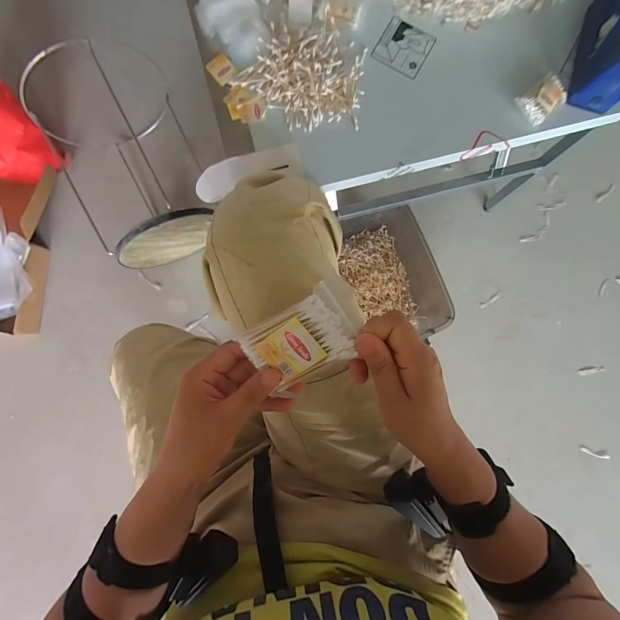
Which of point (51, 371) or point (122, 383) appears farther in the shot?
point (51, 371)

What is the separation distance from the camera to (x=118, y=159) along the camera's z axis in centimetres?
98.7

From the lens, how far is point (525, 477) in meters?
0.924

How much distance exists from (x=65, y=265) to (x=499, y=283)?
1.311 meters

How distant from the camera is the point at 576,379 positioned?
1048 millimetres

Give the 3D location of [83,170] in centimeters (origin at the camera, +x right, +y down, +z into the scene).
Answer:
(-69.6, -42.8, 98.0)

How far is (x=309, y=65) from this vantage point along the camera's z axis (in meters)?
0.520

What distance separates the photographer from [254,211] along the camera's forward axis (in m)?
0.311

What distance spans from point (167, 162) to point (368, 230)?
2.295 feet

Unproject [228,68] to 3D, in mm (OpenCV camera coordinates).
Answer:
(-141, -420, 555)

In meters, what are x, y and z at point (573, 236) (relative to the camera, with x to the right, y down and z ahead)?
(0.852, -0.237, 1.032)

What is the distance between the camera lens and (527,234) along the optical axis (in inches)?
39.50

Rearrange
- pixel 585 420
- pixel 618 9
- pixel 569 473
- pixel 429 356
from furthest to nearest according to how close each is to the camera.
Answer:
pixel 585 420, pixel 569 473, pixel 618 9, pixel 429 356

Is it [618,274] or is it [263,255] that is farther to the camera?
[618,274]

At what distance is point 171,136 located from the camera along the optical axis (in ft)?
3.370

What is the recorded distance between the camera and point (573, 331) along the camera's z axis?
1026 mm

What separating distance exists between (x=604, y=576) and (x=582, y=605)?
995 millimetres

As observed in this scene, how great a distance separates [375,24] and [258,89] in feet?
0.774

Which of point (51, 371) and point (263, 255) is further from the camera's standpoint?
point (51, 371)

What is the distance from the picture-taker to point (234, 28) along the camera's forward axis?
531 mm

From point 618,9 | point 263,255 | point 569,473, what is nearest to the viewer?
point 263,255

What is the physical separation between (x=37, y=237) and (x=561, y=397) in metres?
1.685

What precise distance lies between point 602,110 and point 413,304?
1.803ft
